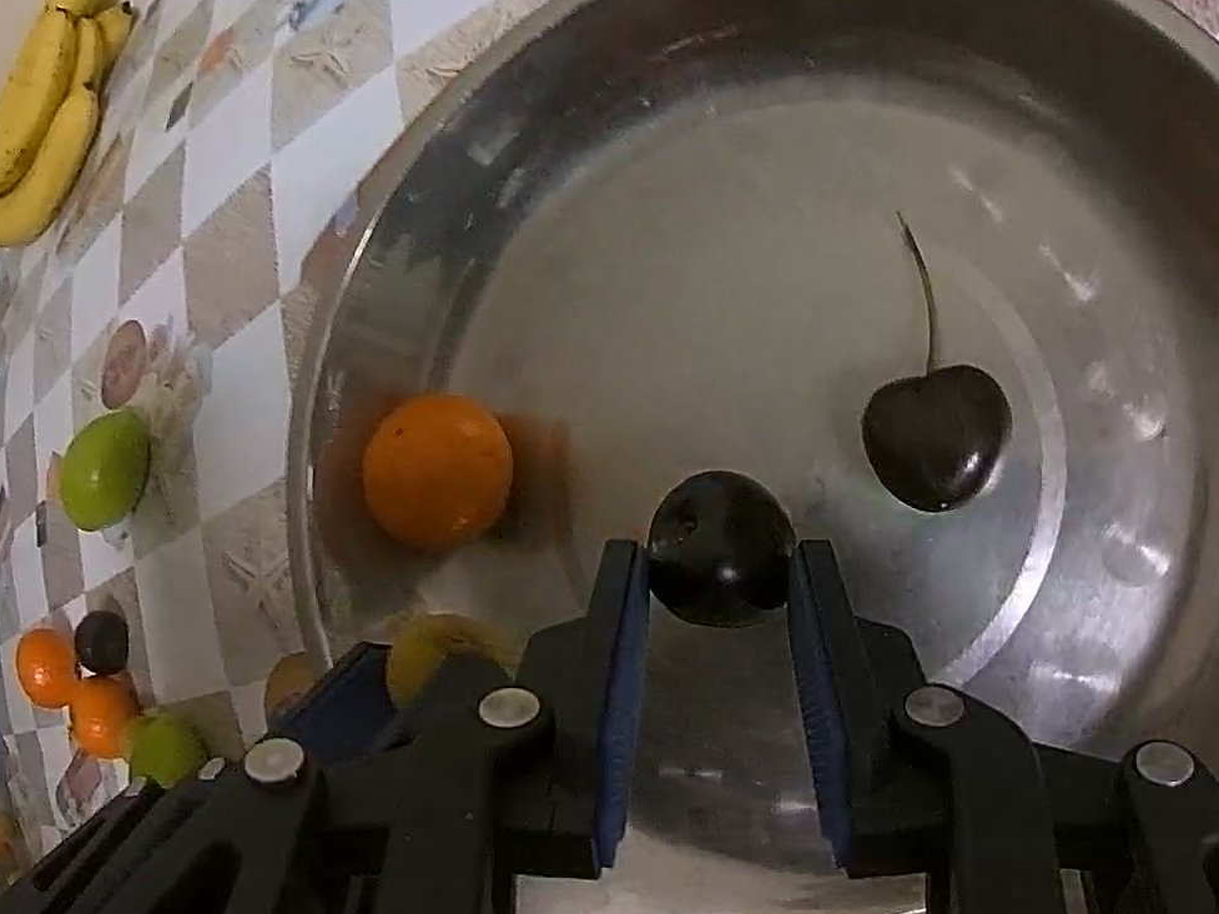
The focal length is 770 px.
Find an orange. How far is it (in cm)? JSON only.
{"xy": [438, 453], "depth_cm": 15.7}
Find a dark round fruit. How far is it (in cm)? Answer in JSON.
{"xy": [723, 537], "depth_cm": 11.9}
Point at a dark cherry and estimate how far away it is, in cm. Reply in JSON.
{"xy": [937, 431], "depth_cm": 12.6}
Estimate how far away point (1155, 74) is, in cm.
11.7
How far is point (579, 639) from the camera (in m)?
0.093
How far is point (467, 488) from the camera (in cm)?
15.8
